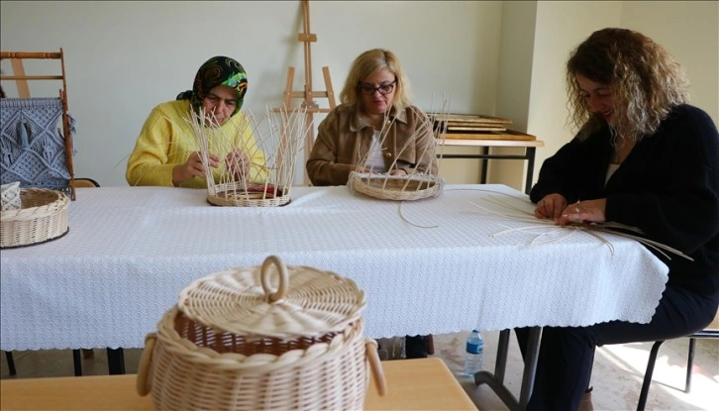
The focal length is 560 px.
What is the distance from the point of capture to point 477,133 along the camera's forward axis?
3506 millimetres

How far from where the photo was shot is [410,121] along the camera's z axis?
2398 millimetres

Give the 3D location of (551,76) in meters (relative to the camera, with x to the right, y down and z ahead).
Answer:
(1.24, -0.83, 3.60)

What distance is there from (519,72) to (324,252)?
112 inches

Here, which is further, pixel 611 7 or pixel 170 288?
pixel 611 7

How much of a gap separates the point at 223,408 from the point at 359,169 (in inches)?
58.7

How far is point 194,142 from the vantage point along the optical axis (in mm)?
2238

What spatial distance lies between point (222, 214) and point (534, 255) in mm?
842

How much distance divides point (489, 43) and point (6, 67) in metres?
3.10

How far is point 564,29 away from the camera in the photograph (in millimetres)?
3531

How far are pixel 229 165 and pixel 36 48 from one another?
2353mm

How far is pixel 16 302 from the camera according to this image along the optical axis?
1162mm

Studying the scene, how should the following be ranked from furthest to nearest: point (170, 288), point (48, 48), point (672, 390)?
1. point (48, 48)
2. point (672, 390)
3. point (170, 288)

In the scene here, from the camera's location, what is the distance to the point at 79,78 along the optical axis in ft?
11.3

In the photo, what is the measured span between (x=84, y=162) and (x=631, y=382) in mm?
3318

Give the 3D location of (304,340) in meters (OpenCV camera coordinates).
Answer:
(-0.07, 0.18, 0.73)

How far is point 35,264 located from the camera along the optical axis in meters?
1.15

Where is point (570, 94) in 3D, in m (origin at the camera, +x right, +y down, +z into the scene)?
(0.70, -0.37, 1.86)

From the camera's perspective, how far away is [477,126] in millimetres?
3566

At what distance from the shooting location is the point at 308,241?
1354 mm

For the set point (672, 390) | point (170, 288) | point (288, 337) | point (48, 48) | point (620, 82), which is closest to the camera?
point (288, 337)

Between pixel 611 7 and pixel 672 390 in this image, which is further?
pixel 611 7

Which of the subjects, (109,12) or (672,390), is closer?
(672,390)
